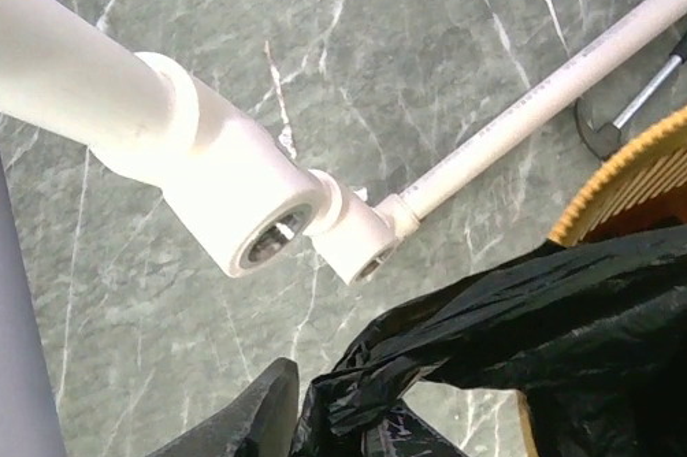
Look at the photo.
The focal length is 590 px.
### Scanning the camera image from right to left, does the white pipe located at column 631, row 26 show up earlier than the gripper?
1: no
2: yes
2

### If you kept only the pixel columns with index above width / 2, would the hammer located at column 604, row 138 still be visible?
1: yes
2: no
1

